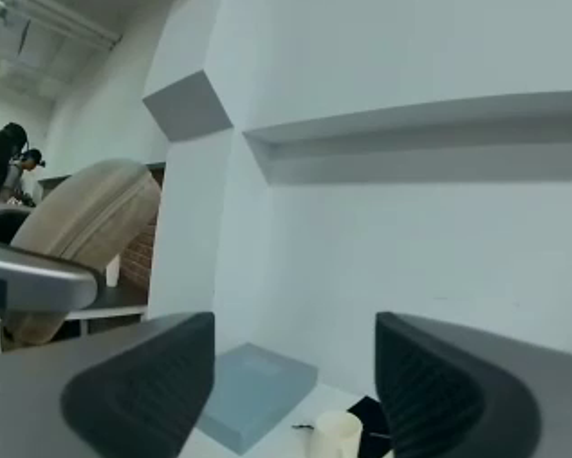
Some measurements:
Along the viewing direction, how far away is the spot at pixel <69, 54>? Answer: Around 2.861 m.
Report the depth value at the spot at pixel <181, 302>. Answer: Around 0.889 m.
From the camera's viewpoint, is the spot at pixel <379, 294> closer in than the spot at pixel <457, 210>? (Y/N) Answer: N.
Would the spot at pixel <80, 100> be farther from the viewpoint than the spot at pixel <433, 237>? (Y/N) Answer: Y.
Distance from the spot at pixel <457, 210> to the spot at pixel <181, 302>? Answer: Around 0.868 m.
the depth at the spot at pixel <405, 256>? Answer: Around 0.684 m.
